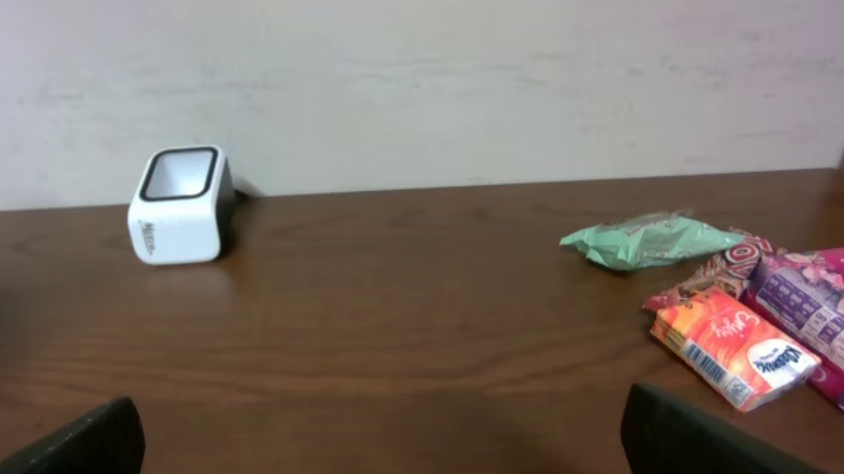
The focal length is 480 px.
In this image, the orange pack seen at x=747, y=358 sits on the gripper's right.
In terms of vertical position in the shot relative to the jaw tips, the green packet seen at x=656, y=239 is further up.
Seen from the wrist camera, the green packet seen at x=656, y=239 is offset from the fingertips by 24 centimetres right.
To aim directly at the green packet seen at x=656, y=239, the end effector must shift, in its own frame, down.
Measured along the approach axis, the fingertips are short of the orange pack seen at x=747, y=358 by 17 centimetres.
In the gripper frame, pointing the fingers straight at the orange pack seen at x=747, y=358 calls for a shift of 23 centimetres right and 10 centimetres down.
